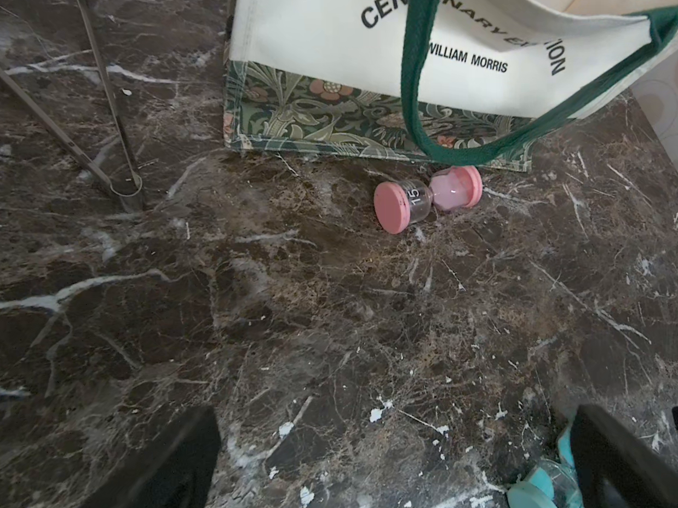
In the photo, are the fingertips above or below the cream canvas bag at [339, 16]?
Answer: below
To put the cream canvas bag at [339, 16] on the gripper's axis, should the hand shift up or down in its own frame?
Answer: up
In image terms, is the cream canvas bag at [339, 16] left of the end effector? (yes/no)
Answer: yes
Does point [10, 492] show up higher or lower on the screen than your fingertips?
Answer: lower
